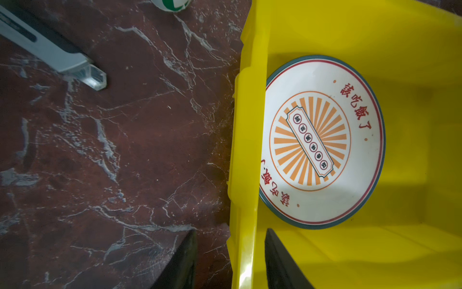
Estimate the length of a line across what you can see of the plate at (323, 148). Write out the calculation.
Real size ≈ 19.8 cm
Opposite edges: (318, 228), (329, 57)
Size in pixels = √((329 - 318)² + (228 - 57)²) = 171 px
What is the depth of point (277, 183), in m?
0.204
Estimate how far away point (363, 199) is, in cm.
21.5
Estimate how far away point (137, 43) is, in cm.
18.4
